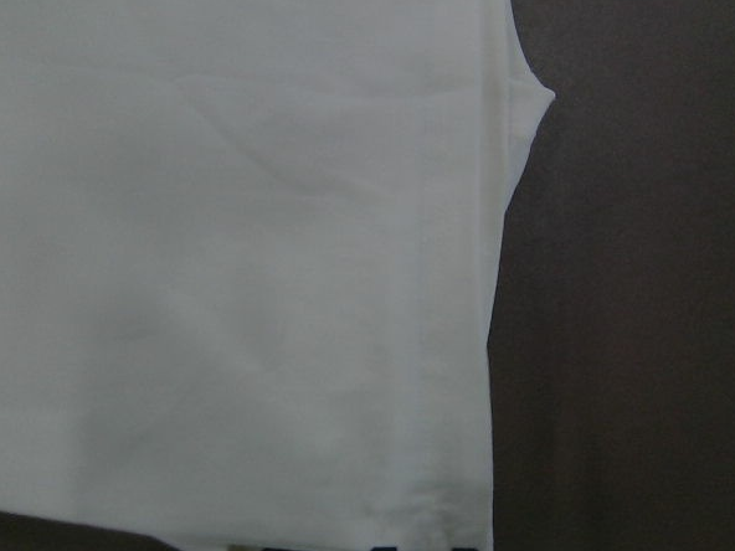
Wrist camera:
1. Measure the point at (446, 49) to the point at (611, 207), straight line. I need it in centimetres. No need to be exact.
9cm.
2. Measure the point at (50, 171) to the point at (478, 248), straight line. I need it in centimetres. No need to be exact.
15cm.
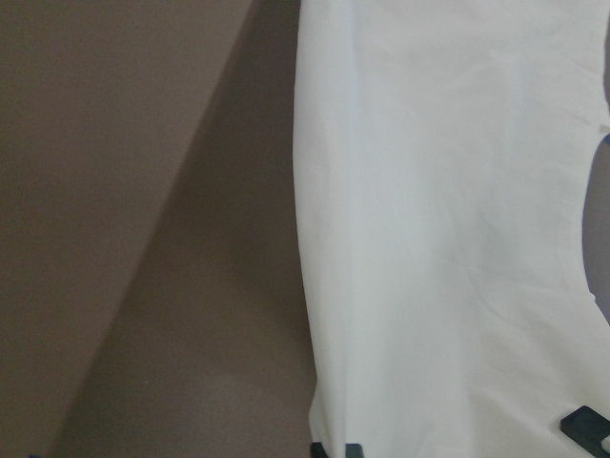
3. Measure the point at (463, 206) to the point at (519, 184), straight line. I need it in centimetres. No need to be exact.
6cm.
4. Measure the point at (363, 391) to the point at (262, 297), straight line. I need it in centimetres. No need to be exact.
8cm.
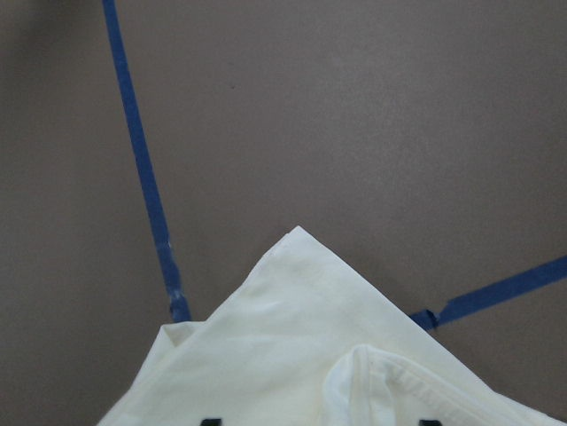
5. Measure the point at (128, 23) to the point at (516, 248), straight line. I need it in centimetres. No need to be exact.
32cm.
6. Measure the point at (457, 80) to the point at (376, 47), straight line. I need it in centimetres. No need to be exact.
6cm.
